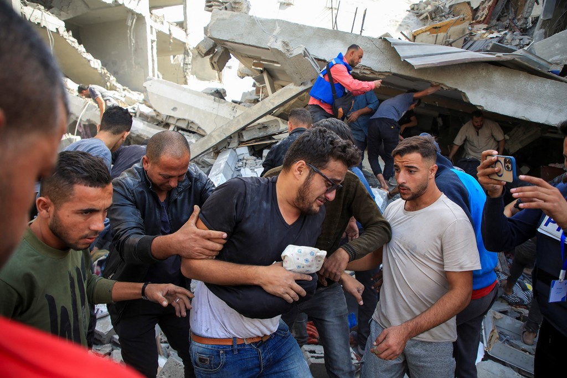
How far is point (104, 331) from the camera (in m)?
3.88
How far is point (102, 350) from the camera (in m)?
3.78
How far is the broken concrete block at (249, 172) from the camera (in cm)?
675.0
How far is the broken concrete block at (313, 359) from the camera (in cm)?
357.2
